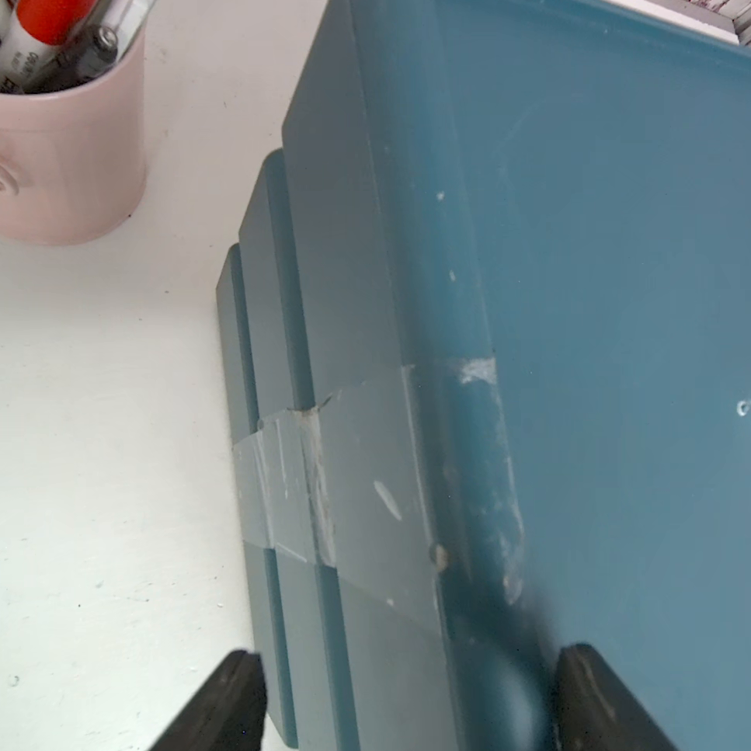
### In the wrist camera image, what side-to-side and up-down translation aligns the tool tip with the pen cup, in centimeters? Answer in a sentence.
The offset is 14.4 cm left and 6.6 cm up.

### What forward advance puts the fingertips level with the pen cup, in centimeters? Tell me briefly.
About 15.0 cm along the axis.

